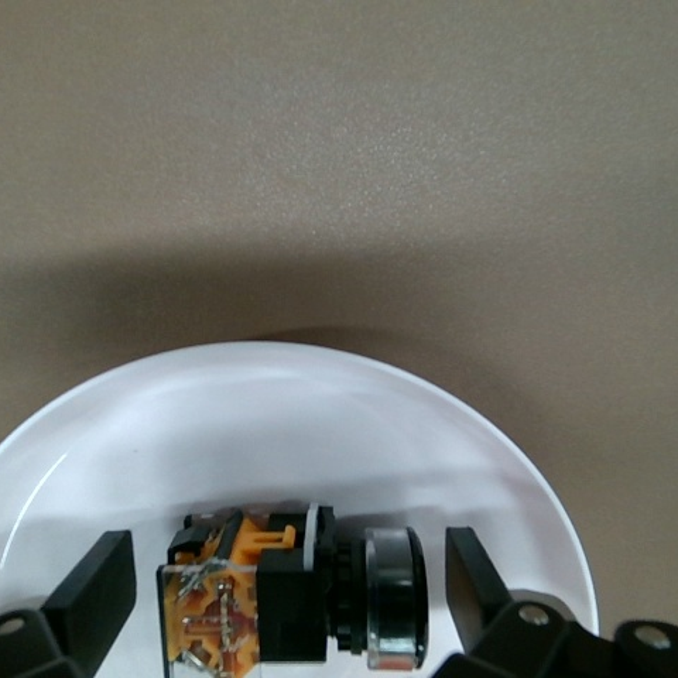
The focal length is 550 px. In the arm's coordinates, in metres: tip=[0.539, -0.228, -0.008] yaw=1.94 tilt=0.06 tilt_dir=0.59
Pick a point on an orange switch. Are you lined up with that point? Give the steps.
Orange switch: pixel (280, 592)
Where the gripper would land: (289, 540)
Gap right in the picture ≈ -0.001 m
Gap up in the picture ≈ 0.004 m
Picture right, in the arm's axes = (cos(yaw), sin(yaw)) = (cos(1.94), sin(1.94)) = (-0.361, 0.933)
Picture up, in the arm's axes = (-sin(yaw), cos(yaw)) = (-0.933, -0.361)
Move = gap right × picture right + gap up × picture up = -0.001 × (-0.361, 0.933) + 0.004 × (-0.933, -0.361) = (-0.003, -0.002) m
Target = tip + move = (0.539, -0.228) + (-0.003, -0.002) = (0.536, -0.230) m
Distance to move = √((-0.003)² + (-0.002)²) = 0.004 m
Lined up (within 0.02 m)? 0.004 < 0.02, so yes
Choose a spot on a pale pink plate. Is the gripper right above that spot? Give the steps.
Pale pink plate: pixel (266, 424)
Where the gripper would land: (289, 540)
Gap right in the picture ≈ -0.005 m
Gap up in the picture ≈ 0.039 m
Picture right, in the arm's axes = (cos(yaw), sin(yaw)) = (cos(1.94), sin(1.94)) = (-0.361, 0.933)
Picture up, in the arm's axes = (-sin(yaw), cos(yaw)) = (-0.933, -0.361)
Move = gap right × picture right + gap up × picture up = -0.005 × (-0.361, 0.933) + 0.039 × (-0.933, -0.361) = (-0.035, -0.019) m
Target = tip + move = (0.539, -0.228) + (-0.035, -0.019) = (0.504, -0.247) m
Distance to move = √((-0.035)² + (-0.019)²) = 0.040 m
Lined up (within 0.02 m)? 0.040 ≥ 0.02, so no
